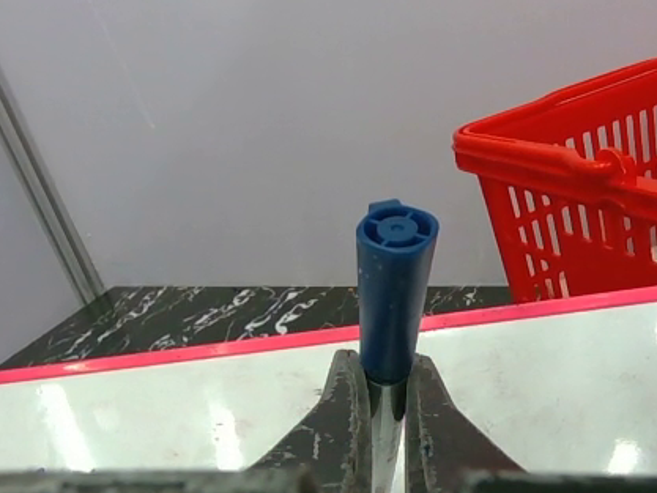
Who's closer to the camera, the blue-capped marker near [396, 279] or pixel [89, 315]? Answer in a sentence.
That's the blue-capped marker near [396, 279].
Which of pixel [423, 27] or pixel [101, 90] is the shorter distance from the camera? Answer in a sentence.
That would be pixel [423, 27].
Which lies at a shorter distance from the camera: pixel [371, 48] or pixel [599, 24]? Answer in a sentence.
Pixel [599, 24] is in front.
